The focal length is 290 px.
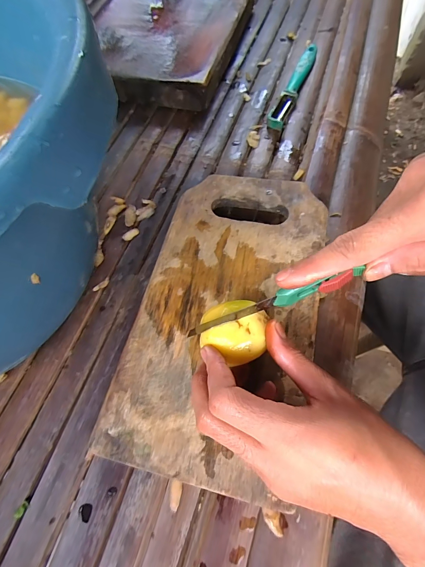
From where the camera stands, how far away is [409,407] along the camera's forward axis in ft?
0.99

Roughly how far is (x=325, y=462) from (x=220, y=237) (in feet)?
0.66

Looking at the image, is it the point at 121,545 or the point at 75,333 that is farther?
the point at 75,333

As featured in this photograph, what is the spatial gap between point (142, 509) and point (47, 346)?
0.16 m

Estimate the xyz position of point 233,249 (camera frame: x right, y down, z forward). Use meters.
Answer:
(0.021, -0.033, 0.283)

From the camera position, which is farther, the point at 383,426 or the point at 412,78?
the point at 412,78

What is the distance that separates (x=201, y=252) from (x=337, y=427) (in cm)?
18.4

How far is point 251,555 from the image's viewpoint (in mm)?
198

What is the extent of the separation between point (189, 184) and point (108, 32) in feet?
1.01

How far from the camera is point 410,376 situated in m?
0.32

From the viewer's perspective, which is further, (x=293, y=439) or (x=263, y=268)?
(x=263, y=268)

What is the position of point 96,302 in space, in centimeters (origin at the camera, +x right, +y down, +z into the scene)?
(-11.5, 1.9, 29.0)

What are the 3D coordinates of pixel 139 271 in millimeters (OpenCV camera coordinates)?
(-74, -12, 300)

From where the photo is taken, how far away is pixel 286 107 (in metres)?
0.39

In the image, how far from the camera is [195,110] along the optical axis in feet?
1.30

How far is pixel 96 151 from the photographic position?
0.511ft

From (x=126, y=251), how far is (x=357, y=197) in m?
0.26

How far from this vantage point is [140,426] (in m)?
0.22

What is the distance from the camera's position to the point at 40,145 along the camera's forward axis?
119 mm

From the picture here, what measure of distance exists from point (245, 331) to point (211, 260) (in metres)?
0.10

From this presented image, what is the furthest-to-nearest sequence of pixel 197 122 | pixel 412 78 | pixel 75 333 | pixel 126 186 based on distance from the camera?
pixel 412 78 → pixel 197 122 → pixel 126 186 → pixel 75 333

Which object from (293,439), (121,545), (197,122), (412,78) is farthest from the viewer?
(412,78)

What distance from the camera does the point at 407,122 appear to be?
1.24 metres
